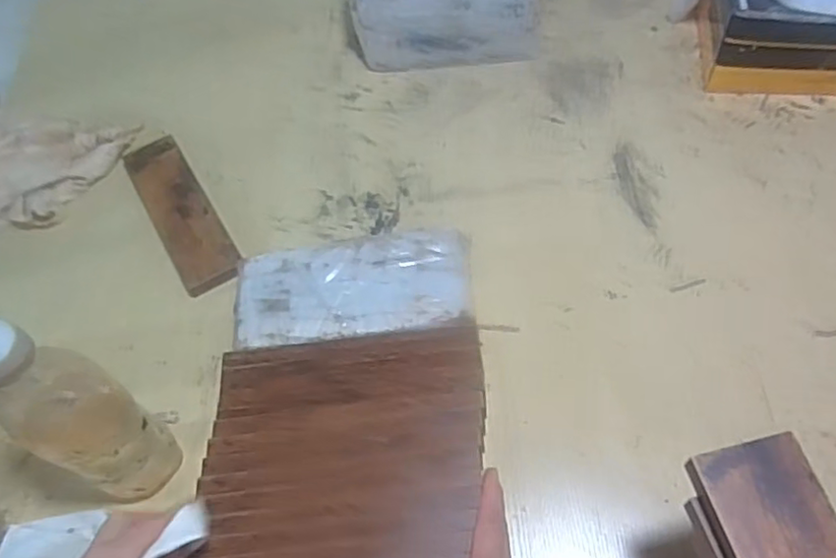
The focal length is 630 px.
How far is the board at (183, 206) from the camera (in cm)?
66.7
